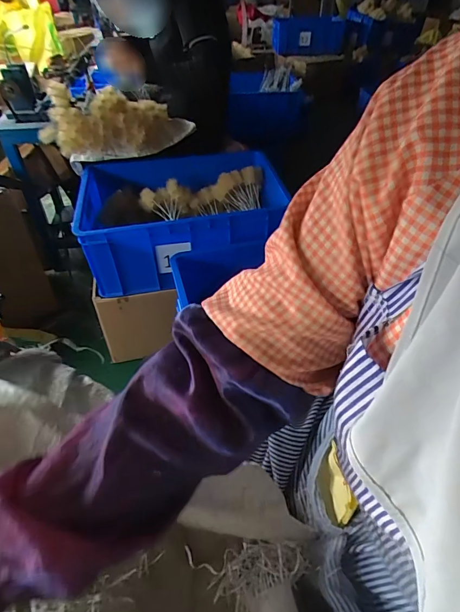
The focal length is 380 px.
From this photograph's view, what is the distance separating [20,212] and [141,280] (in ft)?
2.341

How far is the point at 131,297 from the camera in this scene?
3.902ft

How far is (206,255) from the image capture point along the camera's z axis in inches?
41.47

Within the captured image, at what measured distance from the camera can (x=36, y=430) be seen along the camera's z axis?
1.053 feet

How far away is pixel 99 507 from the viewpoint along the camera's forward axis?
10.20 inches

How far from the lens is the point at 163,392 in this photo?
275mm

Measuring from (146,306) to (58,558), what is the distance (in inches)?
40.48

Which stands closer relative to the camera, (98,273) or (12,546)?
(12,546)

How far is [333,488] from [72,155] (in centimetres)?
117.1

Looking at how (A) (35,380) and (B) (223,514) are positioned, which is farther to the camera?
(A) (35,380)

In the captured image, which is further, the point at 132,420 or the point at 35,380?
the point at 35,380

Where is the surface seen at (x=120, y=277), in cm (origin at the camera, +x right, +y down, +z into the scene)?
(-33.2, -8.6, 115.2)

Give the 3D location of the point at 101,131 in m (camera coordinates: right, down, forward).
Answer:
(-0.379, -0.514, 1.121)

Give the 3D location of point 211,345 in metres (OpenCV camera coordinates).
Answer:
(-0.013, 0.028, 0.269)

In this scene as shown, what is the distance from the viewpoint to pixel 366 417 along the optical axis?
7.75 inches

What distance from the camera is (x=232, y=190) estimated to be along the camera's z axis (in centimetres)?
135.0

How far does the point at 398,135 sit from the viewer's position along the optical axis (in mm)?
206

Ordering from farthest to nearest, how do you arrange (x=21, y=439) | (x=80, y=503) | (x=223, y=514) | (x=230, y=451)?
(x=223, y=514) > (x=21, y=439) > (x=230, y=451) > (x=80, y=503)

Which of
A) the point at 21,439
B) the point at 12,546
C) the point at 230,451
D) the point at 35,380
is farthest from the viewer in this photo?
the point at 35,380

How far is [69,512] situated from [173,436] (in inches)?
3.16

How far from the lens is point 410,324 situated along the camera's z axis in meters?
0.209

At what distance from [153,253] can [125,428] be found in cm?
89.5

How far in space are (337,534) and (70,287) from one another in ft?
5.108
